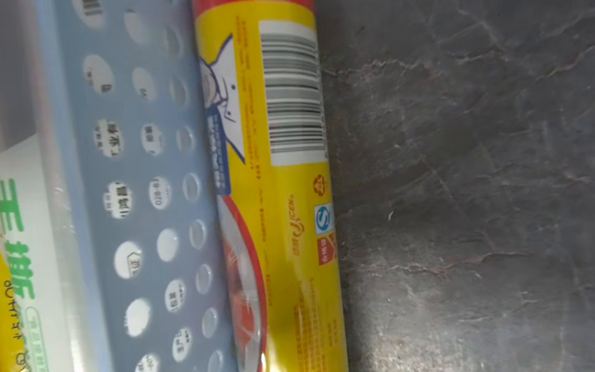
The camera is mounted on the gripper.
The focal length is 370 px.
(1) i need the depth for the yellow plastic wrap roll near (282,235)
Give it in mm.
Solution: 115 mm
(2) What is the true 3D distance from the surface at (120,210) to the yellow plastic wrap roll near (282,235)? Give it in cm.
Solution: 4.5 cm
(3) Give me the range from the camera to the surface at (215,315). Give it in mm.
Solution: 125 mm
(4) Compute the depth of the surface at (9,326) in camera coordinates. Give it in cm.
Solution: 17.4 cm
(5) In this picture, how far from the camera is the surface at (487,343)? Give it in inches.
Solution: 5.1 in
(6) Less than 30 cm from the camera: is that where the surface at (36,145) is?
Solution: yes
